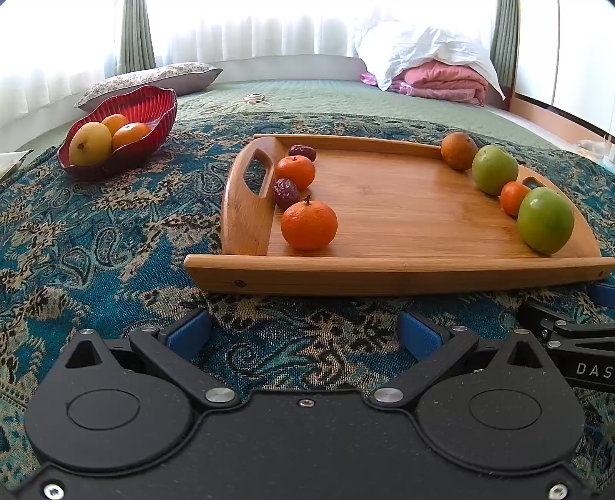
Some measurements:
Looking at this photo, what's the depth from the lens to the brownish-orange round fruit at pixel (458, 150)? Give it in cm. roughly 31.0 centimetres
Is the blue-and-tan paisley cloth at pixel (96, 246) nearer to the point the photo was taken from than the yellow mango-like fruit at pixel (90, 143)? yes
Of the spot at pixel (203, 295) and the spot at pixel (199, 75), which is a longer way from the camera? the spot at pixel (199, 75)
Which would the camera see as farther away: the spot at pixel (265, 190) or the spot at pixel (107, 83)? the spot at pixel (107, 83)
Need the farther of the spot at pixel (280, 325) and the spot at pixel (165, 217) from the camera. the spot at pixel (165, 217)
